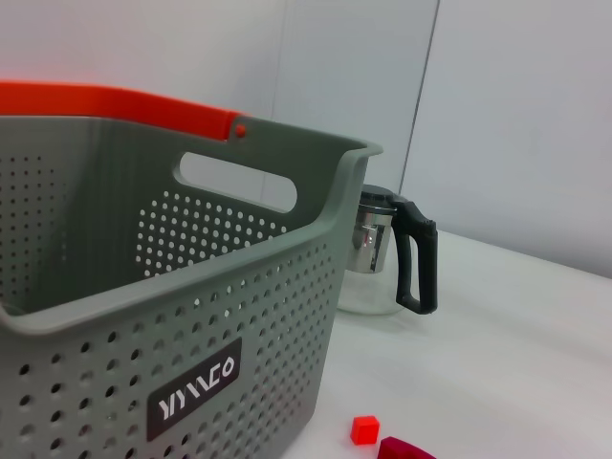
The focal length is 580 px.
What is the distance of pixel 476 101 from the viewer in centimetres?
90.7

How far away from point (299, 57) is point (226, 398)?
48.8 cm

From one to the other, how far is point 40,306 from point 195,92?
235mm

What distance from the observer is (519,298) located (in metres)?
0.705

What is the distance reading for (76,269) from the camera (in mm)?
479

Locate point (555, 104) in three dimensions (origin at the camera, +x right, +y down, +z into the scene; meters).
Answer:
(0.370, -0.187, 0.854)

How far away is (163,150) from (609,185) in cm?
66.9

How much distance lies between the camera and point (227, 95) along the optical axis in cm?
58.7

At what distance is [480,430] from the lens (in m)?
0.427

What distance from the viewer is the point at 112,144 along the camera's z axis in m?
0.466

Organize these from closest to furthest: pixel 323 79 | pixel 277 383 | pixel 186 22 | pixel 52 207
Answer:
pixel 277 383, pixel 52 207, pixel 186 22, pixel 323 79

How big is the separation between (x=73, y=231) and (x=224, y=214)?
0.126 metres

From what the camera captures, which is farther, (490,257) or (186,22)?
(490,257)

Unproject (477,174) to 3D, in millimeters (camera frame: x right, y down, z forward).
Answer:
(282, -94, 930)

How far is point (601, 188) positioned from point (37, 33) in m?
0.759

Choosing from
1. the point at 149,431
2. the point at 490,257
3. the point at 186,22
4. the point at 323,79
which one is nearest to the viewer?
the point at 149,431

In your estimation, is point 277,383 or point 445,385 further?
point 445,385

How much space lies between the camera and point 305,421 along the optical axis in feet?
1.247

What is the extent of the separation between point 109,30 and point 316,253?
0.895 feet

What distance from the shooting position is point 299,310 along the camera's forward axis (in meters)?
0.315

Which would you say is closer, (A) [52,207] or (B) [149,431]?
(B) [149,431]

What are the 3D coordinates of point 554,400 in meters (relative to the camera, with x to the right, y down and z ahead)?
(0.210, 0.138, 0.485)

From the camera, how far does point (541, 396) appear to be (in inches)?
19.26
